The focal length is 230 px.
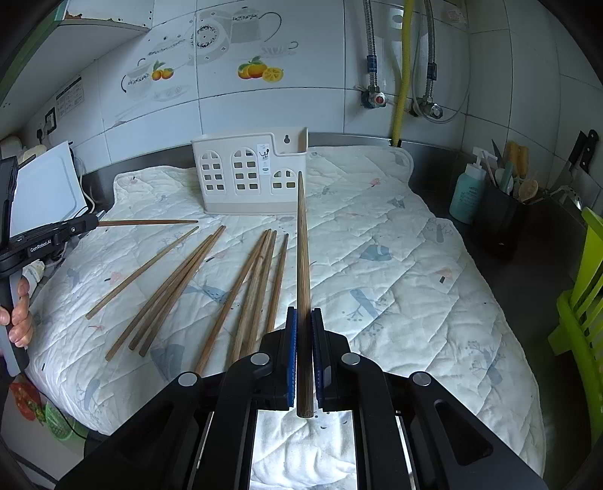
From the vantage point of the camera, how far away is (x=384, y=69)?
36.6cm

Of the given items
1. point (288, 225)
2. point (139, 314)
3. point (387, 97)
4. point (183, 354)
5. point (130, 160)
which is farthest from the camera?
point (130, 160)

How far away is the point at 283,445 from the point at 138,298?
24.3cm

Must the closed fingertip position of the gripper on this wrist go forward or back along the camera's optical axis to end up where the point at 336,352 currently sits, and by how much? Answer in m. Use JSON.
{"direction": "back", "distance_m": 0.049}

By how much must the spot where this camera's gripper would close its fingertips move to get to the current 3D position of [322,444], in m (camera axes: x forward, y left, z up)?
(0.002, -0.015, -0.104)

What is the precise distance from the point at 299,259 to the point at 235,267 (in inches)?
6.17

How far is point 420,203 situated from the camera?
0.429m

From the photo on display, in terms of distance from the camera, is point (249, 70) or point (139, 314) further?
point (249, 70)

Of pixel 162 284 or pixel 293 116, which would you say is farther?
pixel 293 116

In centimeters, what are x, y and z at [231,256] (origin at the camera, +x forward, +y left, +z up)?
(30.6, 9.4, 0.0)

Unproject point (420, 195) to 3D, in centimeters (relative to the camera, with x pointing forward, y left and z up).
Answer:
(48.7, -28.6, 14.5)

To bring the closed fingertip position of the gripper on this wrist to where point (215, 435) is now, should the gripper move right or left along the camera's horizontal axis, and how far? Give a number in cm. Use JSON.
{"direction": "left", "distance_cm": 2.2}

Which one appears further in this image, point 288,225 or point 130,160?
point 130,160

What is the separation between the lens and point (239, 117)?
44.7 cm

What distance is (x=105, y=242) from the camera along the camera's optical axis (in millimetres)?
348

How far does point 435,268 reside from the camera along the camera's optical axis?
0.904 feet

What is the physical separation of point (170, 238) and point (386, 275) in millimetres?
337

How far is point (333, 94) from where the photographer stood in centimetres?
41.4

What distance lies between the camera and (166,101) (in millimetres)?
398

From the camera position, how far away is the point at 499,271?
10.91 inches

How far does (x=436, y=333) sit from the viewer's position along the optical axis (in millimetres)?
202

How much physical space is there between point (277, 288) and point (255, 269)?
0.042m

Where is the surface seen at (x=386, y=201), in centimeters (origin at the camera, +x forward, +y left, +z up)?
(43.5, -17.3, 11.0)

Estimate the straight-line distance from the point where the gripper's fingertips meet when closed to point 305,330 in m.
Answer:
0.018

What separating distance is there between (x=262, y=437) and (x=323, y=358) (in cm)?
12.5

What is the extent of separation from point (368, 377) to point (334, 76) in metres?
0.538

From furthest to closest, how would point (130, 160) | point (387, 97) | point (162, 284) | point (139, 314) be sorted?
point (130, 160) > point (387, 97) > point (162, 284) > point (139, 314)
